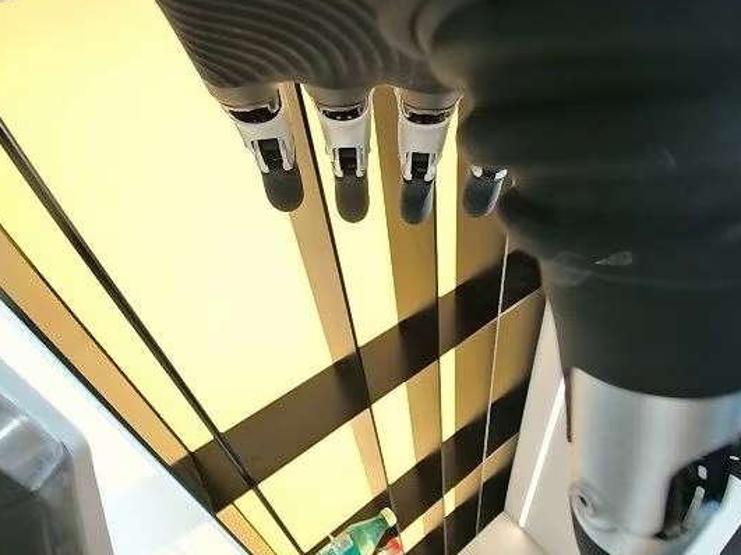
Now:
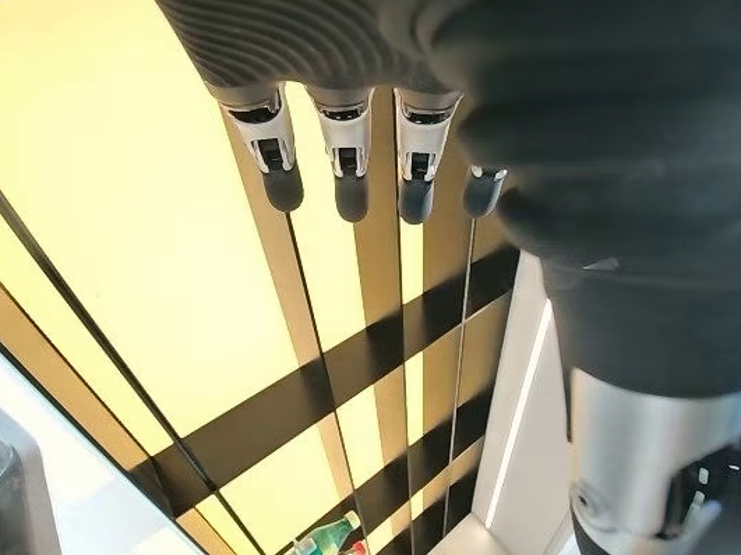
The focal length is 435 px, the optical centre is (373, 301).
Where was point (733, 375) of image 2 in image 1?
on the gripper
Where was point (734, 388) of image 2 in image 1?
on the gripper
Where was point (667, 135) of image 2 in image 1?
on the gripper
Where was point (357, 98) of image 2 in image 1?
on the gripper
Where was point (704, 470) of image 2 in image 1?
on the gripper
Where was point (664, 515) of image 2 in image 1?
on the gripper
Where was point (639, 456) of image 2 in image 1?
on the gripper
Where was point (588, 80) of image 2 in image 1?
on the gripper
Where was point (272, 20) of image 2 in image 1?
on the gripper
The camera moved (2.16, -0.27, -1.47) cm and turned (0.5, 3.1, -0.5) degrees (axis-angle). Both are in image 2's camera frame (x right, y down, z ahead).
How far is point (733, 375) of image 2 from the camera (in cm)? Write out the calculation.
Same point in image 1: it moves with the camera, so can't triangulate
Estimated depth ~ 7.0 cm
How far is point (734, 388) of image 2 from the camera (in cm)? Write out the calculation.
Same point in image 1: it moves with the camera, so can't triangulate
Estimated depth ~ 7.1 cm
